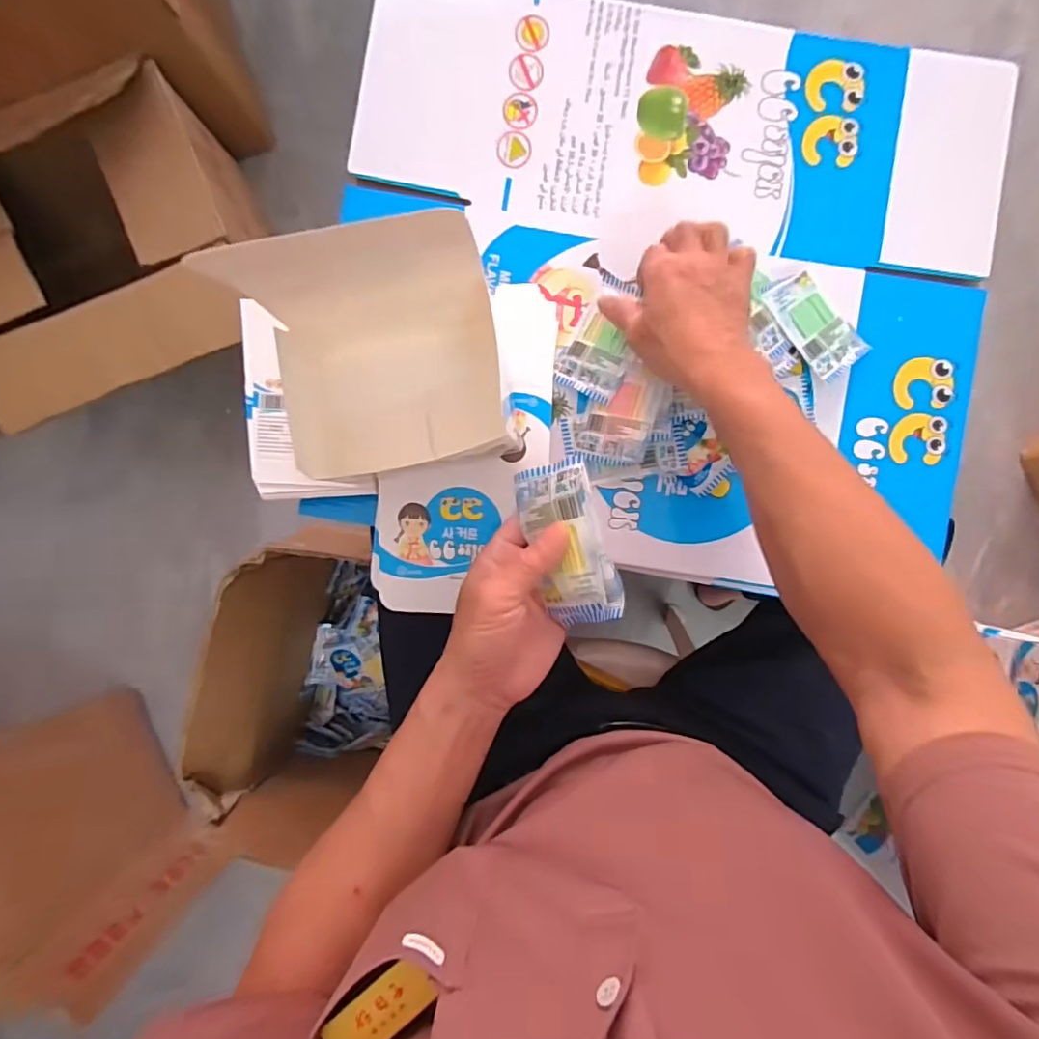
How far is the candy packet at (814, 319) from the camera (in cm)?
49.5
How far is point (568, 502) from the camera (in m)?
0.364
